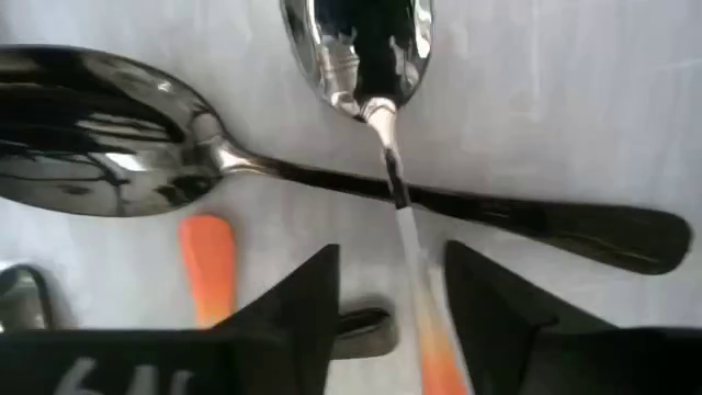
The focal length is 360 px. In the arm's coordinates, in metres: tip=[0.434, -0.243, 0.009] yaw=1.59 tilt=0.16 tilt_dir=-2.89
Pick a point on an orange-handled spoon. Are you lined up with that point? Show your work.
Orange-handled spoon: at (408, 235)
Going straight down, the gripper lands at: (387, 254)
Error right in the image ~ 0.006 m
Error up in the image ~ 0.008 m
Image right, in the arm's axes = (cos(yaw), sin(yaw)) = (cos(1.59), sin(1.59)) = (-0.019, 1.000)
Image up, in the arm's axes = (-sin(yaw), cos(yaw)) = (-1.000, -0.019)
Move = error right * image right + error up * image up = 0.006 * (-0.019, 1.000) + 0.008 * (-1.000, -0.019) = (-0.008, 0.006) m
Target = tip + move = (0.434, -0.243) + (-0.008, 0.006) = (0.426, -0.237) m
Distance to move = sqrt((-0.008)**2 + 0.006**2) = 0.010 m
Lined up (within 0.02 m)? 0.010 < 0.02, so yes
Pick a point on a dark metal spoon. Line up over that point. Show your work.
Dark metal spoon: at (330, 177)
Going straight down, the gripper lands at: (387, 254)
Error right in the image ~ -0.018 m
Error up in the image ~ 0.024 m
Image right, in the arm's axes = (cos(yaw), sin(yaw)) = (cos(1.59), sin(1.59)) = (-0.019, 1.000)
Image up, in the arm's axes = (-sin(yaw), cos(yaw)) = (-1.000, -0.019)
Move = error right * image right + error up * image up = -0.018 * (-0.019, 1.000) + 0.024 * (-1.000, -0.019) = (-0.024, -0.018) m
Target = tip + move = (0.434, -0.243) + (-0.024, -0.018) = (0.410, -0.261) m
Distance to move = sqrt((-0.024)**2 + (-0.018)**2) = 0.030 m
Already lined up (within 0.02 m)? 0.030 >= 0.02, so no
